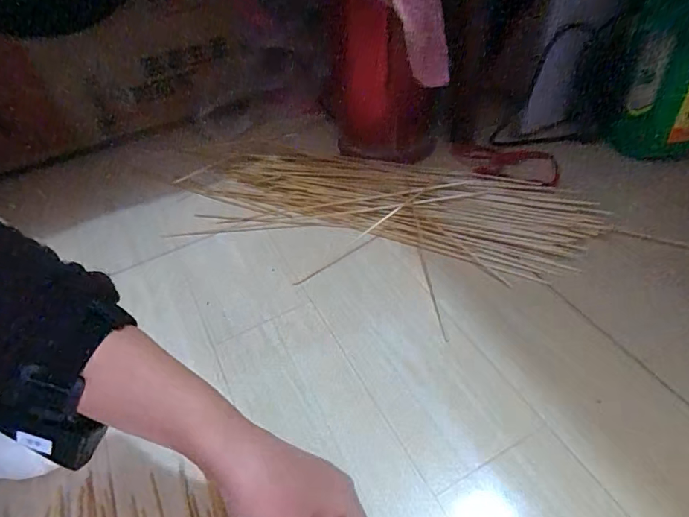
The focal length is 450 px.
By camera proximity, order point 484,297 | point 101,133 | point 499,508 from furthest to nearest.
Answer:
1. point 101,133
2. point 484,297
3. point 499,508

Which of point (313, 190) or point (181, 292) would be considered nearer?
point (181, 292)

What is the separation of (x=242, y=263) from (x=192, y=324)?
3.95 inches

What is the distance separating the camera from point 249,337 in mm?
481

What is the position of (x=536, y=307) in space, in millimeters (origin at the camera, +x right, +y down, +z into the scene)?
(204, 52, 475)

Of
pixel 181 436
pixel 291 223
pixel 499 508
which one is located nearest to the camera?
pixel 181 436

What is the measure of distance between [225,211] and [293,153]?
0.475 ft

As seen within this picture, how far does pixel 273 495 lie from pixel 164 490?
0.553 ft

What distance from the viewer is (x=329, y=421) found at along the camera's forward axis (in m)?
0.407

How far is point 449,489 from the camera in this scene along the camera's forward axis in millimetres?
365

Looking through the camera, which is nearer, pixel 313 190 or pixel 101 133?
pixel 313 190

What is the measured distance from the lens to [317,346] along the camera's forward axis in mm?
467

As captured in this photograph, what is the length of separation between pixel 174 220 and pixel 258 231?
0.123 meters

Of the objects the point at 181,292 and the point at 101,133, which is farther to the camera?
the point at 101,133

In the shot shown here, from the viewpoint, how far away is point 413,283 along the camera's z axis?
1.676 feet

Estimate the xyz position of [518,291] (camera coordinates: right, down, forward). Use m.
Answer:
(0.194, 0.037, 0.495)

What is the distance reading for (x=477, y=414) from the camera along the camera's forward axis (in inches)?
16.00

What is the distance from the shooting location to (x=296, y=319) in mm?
492

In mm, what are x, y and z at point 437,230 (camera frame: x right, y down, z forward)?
(117, -35, 562)

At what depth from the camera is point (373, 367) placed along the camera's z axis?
0.440 meters

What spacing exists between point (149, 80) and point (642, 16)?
27.81 inches

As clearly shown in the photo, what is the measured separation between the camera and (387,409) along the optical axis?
0.410 meters

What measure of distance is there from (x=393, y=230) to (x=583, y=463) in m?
0.317
